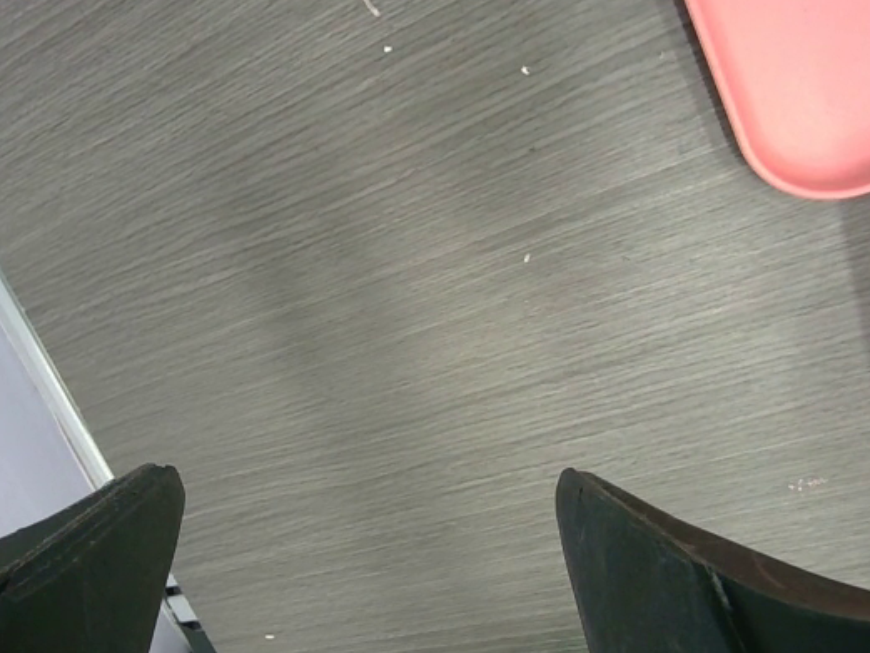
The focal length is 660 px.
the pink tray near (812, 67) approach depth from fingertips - 148 millimeters
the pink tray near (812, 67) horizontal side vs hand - Right
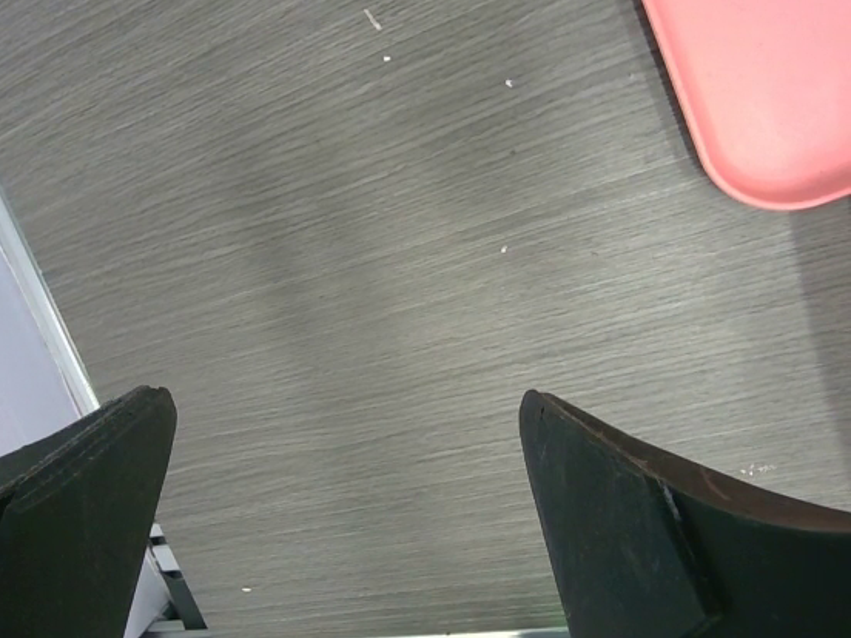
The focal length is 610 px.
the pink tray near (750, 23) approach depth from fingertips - 149 millimeters
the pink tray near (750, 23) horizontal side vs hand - Right
